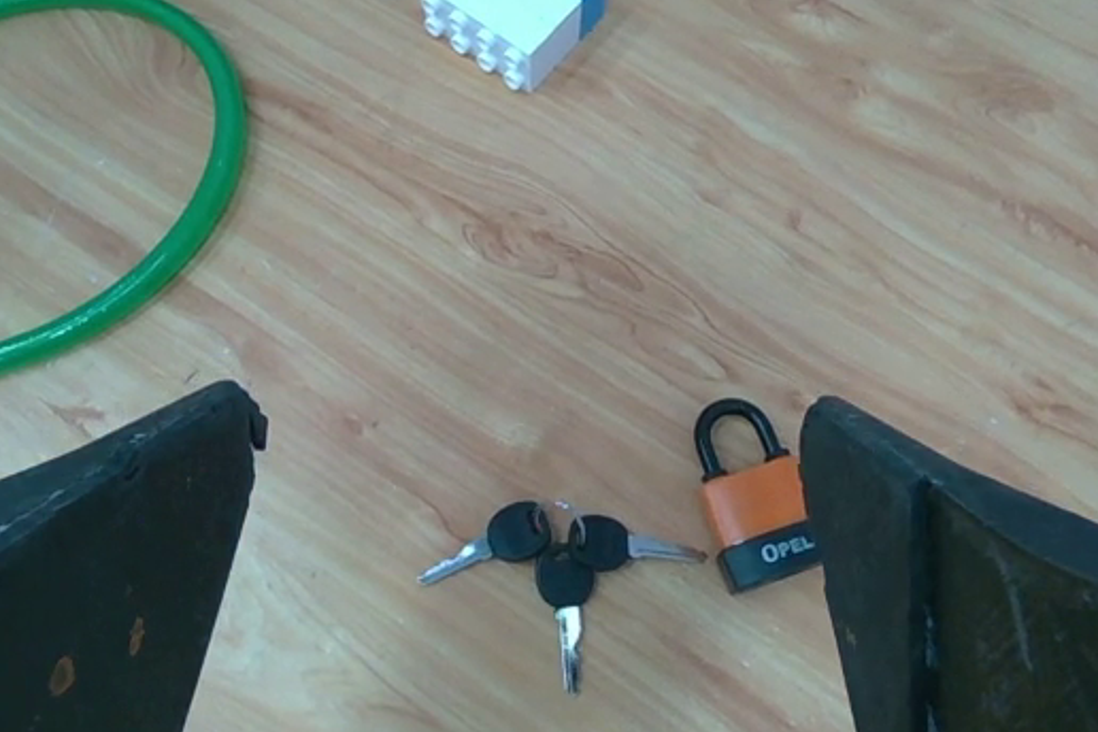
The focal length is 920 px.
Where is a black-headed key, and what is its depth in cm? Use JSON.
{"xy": [605, 545], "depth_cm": 35.1}
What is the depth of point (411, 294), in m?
0.393
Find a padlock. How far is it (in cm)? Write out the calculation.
Location: (754, 505)
Endpoints: (730, 398), (772, 580)
Apparent size = sqrt((772 - 730)^2 + (580 - 398)^2) = 187 px
Physical size ≈ 7.4 cm
Depth = focal length * physical size / apparent size = 920 * 7.4 / 187 = 36.4 cm
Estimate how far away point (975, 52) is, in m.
0.446
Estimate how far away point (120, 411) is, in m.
0.372
